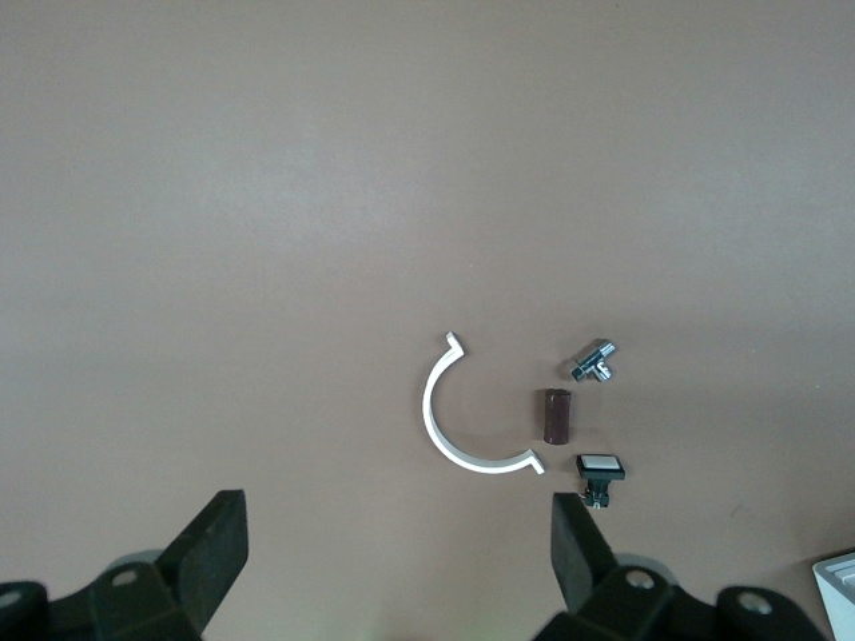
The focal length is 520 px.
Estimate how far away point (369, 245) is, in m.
0.613
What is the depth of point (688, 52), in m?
0.555
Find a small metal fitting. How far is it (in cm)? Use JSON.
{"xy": [589, 361], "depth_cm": 59.7}
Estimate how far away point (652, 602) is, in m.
0.098
